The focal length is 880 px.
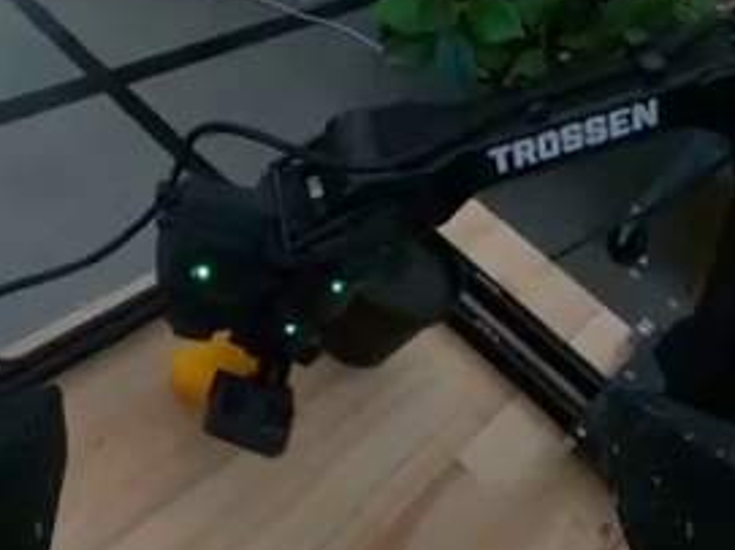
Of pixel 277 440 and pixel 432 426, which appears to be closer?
pixel 277 440

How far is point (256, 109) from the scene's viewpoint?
2429 mm

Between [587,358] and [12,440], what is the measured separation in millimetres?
847

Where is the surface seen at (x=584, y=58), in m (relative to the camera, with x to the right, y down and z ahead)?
(0.119, -0.121, 0.509)

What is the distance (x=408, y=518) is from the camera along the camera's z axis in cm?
68.8

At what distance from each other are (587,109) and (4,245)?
5.039 feet

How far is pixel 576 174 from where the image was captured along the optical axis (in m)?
2.84

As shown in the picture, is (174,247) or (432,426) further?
(432,426)

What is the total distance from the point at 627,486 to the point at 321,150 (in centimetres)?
41.4

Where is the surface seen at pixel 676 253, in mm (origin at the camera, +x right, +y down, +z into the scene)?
(914, -65, 2750)

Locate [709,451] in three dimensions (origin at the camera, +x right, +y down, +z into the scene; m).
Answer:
(0.034, 0.018, 0.091)

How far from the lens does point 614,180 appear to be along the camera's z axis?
2902mm

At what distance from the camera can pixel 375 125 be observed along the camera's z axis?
0.49 m

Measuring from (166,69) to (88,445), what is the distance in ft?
6.33

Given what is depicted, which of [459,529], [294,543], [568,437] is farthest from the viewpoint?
[568,437]

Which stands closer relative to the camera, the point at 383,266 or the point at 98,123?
the point at 383,266

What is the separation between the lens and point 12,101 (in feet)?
6.70

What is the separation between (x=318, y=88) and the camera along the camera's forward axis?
261.7cm

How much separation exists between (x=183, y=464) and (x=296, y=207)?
9.73 inches

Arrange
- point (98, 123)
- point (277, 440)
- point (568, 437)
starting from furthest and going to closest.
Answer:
point (98, 123) → point (568, 437) → point (277, 440)

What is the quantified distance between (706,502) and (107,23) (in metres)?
2.56

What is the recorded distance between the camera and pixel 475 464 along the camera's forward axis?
75.3cm

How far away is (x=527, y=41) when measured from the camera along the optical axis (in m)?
0.52
